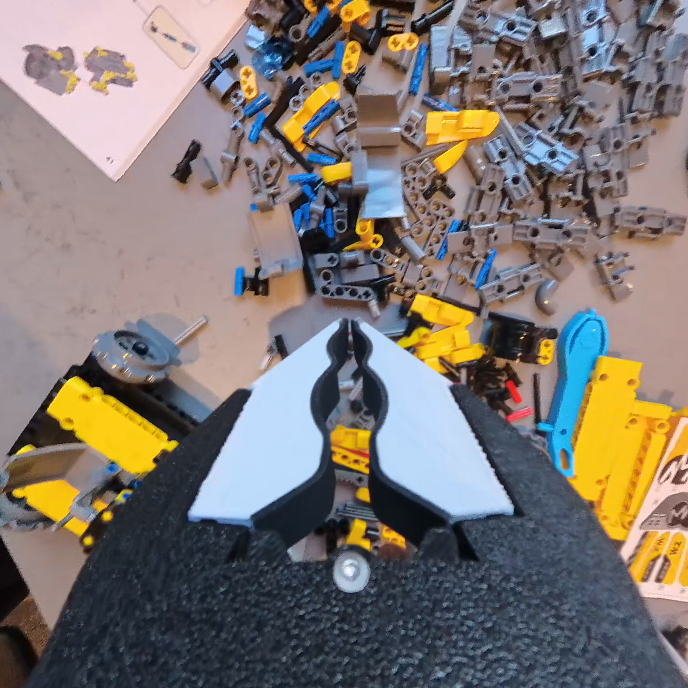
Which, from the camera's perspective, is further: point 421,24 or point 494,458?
point 421,24

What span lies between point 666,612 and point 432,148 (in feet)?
1.151

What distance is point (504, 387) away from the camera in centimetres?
20.4

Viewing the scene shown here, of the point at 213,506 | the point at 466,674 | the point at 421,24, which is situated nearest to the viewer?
the point at 466,674

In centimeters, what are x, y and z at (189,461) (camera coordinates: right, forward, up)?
(-3.4, 7.4, -2.6)

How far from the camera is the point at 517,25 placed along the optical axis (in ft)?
0.569

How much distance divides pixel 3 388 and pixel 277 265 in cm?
19.5

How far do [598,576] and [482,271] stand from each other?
168 mm

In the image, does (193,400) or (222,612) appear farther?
(193,400)

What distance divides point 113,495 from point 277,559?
0.568 feet

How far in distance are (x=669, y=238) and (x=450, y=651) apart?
25.8 cm

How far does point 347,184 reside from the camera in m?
0.190

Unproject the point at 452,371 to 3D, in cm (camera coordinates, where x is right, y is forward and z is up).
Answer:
(6.6, 20.0, -1.7)

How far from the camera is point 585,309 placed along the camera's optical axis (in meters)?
0.202

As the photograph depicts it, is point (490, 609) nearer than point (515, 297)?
Yes

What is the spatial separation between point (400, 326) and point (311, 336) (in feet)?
0.182

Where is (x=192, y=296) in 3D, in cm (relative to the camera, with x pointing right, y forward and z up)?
(-9.1, 20.6, 2.8)

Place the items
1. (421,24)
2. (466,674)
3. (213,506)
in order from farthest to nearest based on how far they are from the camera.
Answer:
1. (421,24)
2. (213,506)
3. (466,674)

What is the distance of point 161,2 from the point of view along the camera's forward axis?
0.186 metres

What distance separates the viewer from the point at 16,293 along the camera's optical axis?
20.7cm

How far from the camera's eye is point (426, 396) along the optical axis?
9.3 cm

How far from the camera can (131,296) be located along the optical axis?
20.6cm

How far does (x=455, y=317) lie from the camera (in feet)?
0.647
